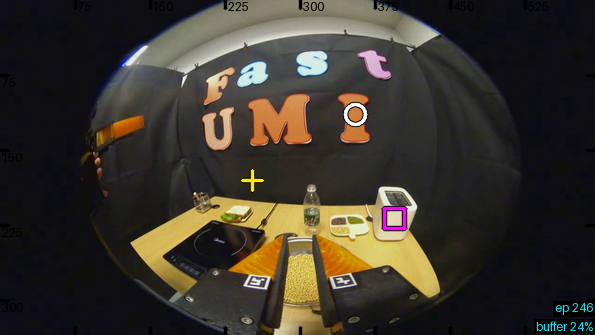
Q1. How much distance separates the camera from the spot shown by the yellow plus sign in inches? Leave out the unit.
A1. 33.5

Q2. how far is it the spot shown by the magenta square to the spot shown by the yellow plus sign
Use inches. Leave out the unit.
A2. 29.7

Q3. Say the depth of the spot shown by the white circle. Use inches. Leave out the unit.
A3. 23.9

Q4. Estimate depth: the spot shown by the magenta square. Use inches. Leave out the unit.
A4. 14.8

